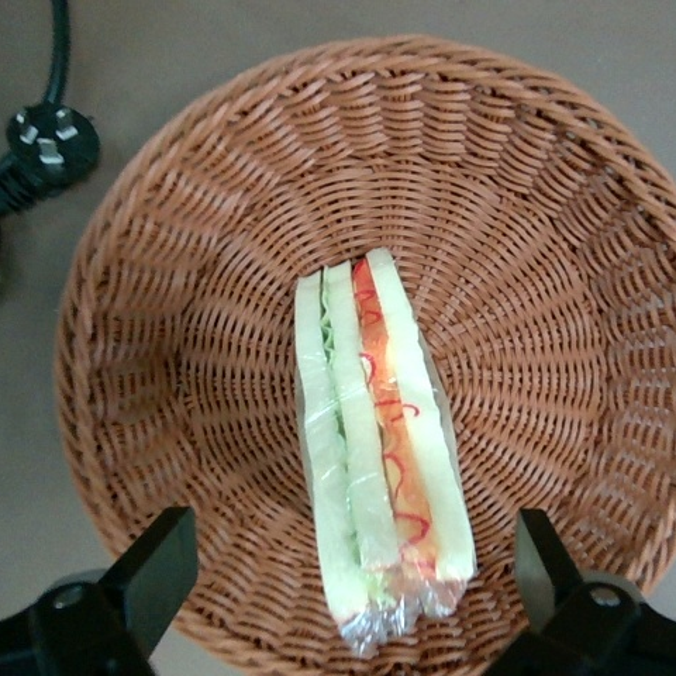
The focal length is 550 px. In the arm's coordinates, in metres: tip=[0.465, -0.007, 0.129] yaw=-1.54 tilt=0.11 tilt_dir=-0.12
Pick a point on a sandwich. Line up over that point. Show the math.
Sandwich: at (376, 466)
Spot straight below the gripper: (362, 504)
Offset right in the image: about 0.004 m
Offset up in the image: about 0.010 m
Image right, in the arm's axes = (cos(yaw), sin(yaw)) = (cos(-1.54), sin(-1.54)) = (0.031, -1.000)
Image up, in the arm's axes = (-sin(yaw), cos(yaw)) = (1.000, 0.031)
Move = offset right * image right + offset up * image up = 0.004 * (0.031, -1.000) + 0.010 * (1.000, 0.031) = (0.010, -0.004) m
Target = tip + move = (0.465, -0.007) + (0.010, -0.004) = (0.475, -0.011) m
Distance to move = sqrt(0.010^2 + (-0.004)^2) = 0.011 m
Already lined up (within 0.02 m)? 0.011 < 0.02, so yes
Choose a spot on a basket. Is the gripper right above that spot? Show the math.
Basket: at (580, 282)
Spot straight below the gripper: (362, 504)
Offset right in the image: about 0.105 m
Offset up in the image: about 0.076 m
Image right, in the arm's axes = (cos(yaw), sin(yaw)) = (cos(-1.54), sin(-1.54)) = (0.031, -1.000)
Image up, in the arm's axes = (-sin(yaw), cos(yaw)) = (1.000, 0.031)
Move = offset right * image right + offset up * image up = 0.105 * (0.031, -1.000) + 0.076 * (1.000, 0.031) = (0.079, -0.103) m
Target = tip + move = (0.465, -0.007) + (0.079, -0.103) = (0.544, -0.110) m
Distance to move = sqrt(0.079^2 + (-0.103)^2) = 0.130 m
Lined up (within 0.02 m)? 0.130 >= 0.02, so no
